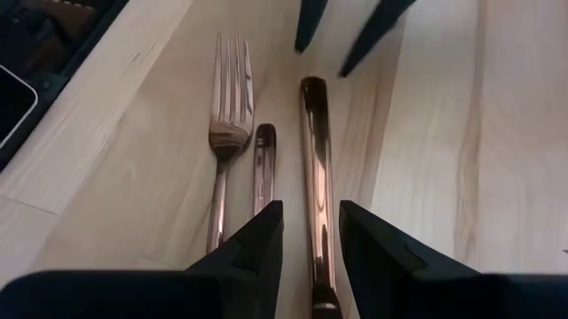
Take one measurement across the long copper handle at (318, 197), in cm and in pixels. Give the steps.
True span: about 1.2 cm
Opposite edges: (306, 198), (332, 197)
Span in pixels = sqrt((332 - 306)^2 + (198 - 197)^2) = 26 px
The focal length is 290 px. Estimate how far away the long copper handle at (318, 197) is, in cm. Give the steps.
Depth = focal length * true span / span in pixels = 290 * 1.2 / 26 = 13.4 cm
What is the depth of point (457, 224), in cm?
12.9
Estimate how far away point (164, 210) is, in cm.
13.6
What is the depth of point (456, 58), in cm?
16.7
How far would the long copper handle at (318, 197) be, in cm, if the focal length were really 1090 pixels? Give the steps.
Depth = focal length * true span / span in pixels = 1090 * 1.2 / 26 = 50.3 cm
